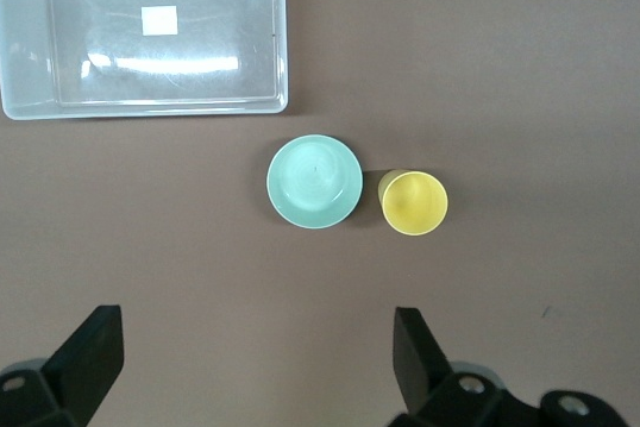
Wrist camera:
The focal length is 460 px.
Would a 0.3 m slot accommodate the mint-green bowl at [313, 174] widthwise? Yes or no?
Yes.
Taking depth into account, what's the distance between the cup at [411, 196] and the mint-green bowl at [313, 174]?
13.0 cm.
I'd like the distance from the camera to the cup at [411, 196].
57.9 cm.
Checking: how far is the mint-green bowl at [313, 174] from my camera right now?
62.1 cm.
